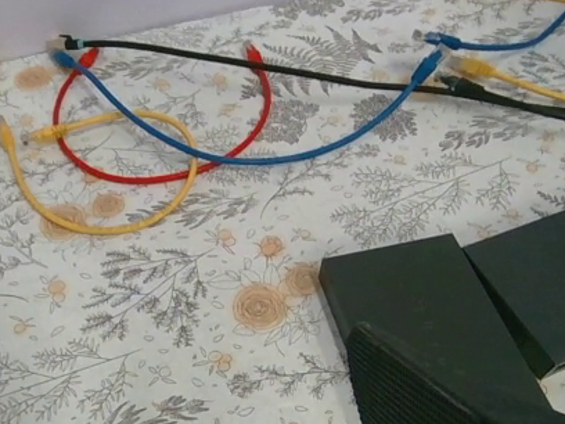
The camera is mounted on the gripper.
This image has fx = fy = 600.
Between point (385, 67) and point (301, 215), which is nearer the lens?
Point (301, 215)
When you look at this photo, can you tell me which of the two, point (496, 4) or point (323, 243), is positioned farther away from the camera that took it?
Point (496, 4)
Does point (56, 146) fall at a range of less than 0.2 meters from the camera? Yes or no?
No
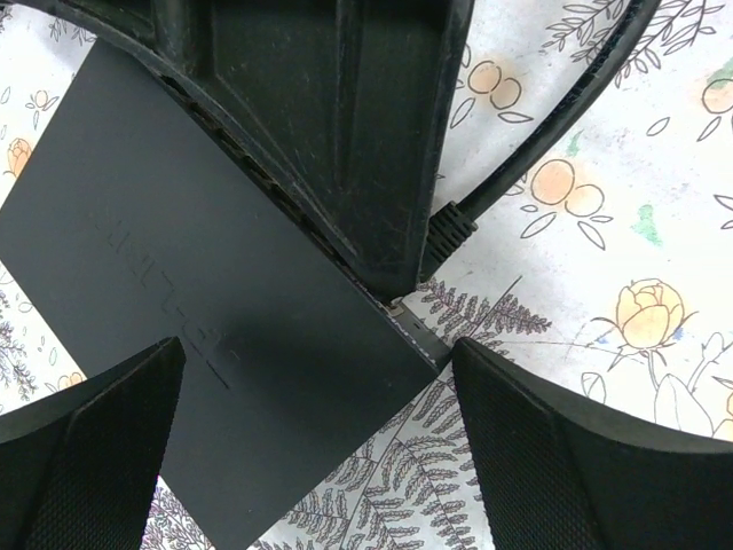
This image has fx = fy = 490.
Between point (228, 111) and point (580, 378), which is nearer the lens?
Point (228, 111)
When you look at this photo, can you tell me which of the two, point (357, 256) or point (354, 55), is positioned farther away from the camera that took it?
Point (357, 256)
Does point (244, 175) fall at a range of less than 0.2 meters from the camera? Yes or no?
Yes
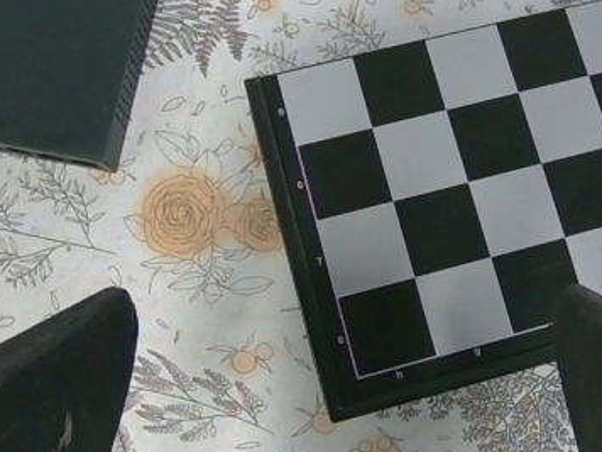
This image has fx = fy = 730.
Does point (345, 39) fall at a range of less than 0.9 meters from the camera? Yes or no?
Yes
